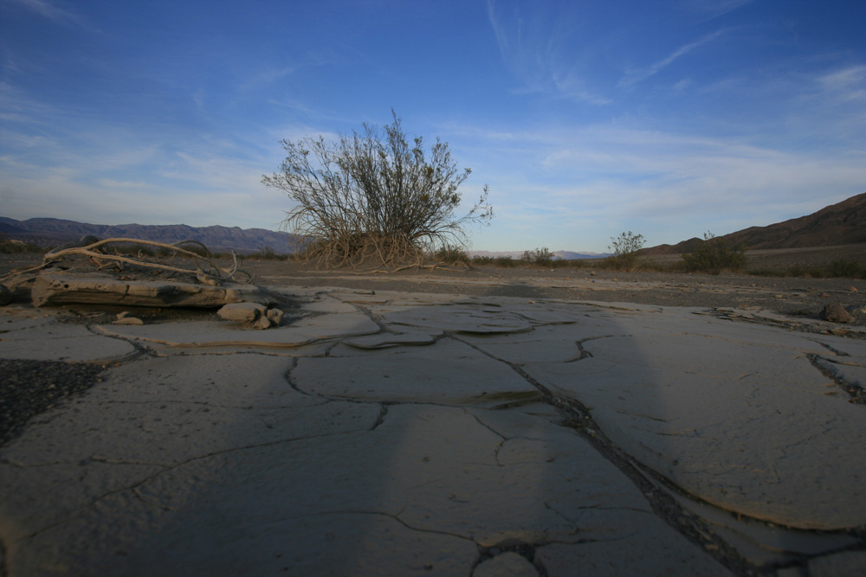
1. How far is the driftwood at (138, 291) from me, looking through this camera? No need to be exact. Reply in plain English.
As far as I can tell, the driftwood at (138, 291) is 1.7m from the camera.
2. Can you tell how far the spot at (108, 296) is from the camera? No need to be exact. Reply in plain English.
The depth of the spot at (108, 296) is 1.7m.
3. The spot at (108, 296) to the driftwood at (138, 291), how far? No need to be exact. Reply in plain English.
A straight line from the spot at (108, 296) to the driftwood at (138, 291) would be 0.1m long.
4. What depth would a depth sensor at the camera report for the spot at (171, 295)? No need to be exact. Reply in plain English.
The spot at (171, 295) has a depth from the camera of 1.8m.
